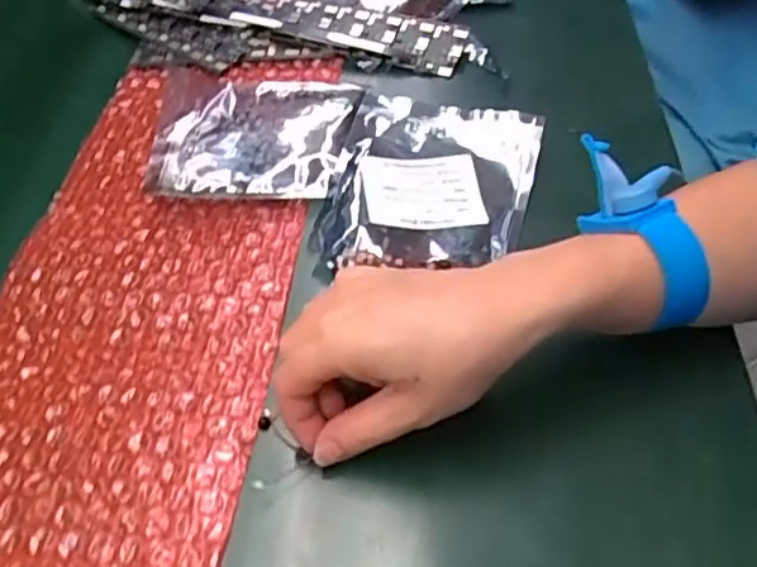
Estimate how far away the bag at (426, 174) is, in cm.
35.8
